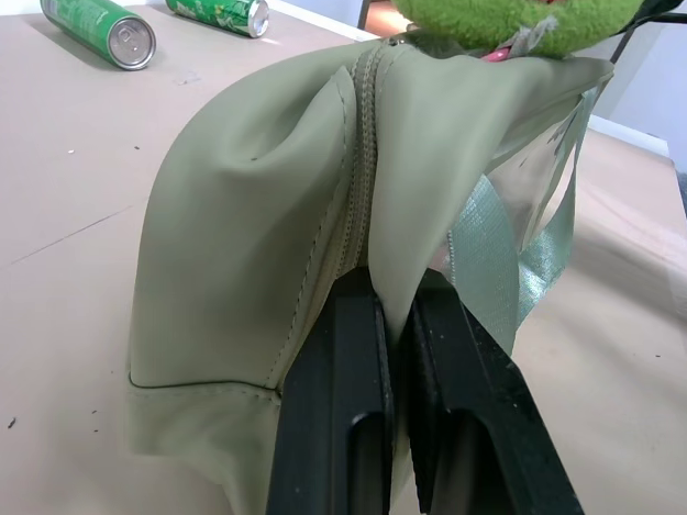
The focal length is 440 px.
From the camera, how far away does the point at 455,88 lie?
3.43 inches

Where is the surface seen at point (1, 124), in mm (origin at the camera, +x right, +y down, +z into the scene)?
(-253, -99, 317)

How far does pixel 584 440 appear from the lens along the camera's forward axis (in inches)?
8.40

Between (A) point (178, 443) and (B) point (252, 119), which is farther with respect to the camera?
(A) point (178, 443)

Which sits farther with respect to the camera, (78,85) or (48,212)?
(78,85)

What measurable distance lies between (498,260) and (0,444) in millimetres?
189

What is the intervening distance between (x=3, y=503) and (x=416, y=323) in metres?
0.168

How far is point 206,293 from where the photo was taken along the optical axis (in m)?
0.097

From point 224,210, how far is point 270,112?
2.4 cm

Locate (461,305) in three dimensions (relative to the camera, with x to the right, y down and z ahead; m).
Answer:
(0.020, 0.008, 0.072)

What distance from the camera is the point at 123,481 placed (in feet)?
0.523

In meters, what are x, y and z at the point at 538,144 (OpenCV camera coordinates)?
(0.065, -0.038, 0.142)

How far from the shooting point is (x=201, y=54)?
1.695 ft

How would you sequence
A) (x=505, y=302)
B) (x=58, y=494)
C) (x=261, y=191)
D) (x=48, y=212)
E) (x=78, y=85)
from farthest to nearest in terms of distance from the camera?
(x=78, y=85) > (x=48, y=212) > (x=58, y=494) > (x=505, y=302) > (x=261, y=191)

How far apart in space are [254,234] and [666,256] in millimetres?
420

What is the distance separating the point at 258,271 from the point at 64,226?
21.4 centimetres

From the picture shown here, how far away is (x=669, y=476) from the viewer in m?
0.207

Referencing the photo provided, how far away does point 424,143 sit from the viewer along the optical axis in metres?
0.079

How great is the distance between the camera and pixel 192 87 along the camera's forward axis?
43.8 cm

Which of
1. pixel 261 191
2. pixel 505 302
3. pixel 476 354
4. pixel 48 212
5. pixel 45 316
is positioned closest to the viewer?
pixel 476 354

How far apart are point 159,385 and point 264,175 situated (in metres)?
0.065

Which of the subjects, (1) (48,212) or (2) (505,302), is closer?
(2) (505,302)

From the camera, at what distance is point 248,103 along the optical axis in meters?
0.094
